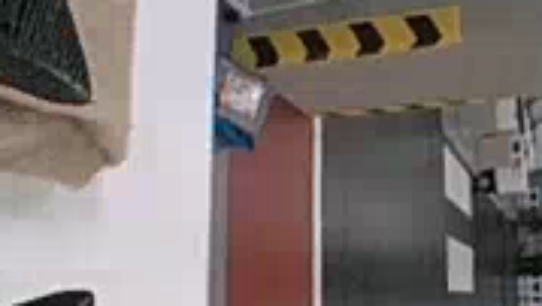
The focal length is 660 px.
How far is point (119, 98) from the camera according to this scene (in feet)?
1.191

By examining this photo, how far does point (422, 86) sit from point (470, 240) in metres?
5.866

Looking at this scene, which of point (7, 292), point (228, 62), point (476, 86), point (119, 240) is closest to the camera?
point (7, 292)

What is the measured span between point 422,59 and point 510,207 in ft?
33.777

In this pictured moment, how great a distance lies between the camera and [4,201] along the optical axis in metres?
0.338

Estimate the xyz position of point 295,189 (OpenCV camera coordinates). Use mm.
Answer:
(115, 169, 3000)

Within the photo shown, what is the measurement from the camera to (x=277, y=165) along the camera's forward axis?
111.28 inches

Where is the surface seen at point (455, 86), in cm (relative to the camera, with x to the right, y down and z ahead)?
(72.8, -26.1, 255.7)

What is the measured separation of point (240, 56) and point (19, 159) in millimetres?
2108

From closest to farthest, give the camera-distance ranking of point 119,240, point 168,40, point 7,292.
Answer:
1. point 7,292
2. point 119,240
3. point 168,40

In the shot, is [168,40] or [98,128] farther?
[168,40]

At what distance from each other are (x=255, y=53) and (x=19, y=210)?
6.740 feet

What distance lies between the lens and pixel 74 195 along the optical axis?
38.6cm

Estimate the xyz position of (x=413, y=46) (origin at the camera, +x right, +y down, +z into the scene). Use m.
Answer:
(0.469, -0.346, 2.152)

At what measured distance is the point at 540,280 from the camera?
12738 millimetres

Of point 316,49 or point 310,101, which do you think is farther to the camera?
point 310,101

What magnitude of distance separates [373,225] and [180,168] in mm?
3769

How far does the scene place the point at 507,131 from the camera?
26.396 feet

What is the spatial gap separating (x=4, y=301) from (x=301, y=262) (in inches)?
108.06

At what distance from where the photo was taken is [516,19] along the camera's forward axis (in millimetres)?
1985

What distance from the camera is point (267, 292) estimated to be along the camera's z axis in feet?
8.759

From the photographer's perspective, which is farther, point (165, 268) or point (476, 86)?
point (476, 86)

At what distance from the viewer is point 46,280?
0.359 m
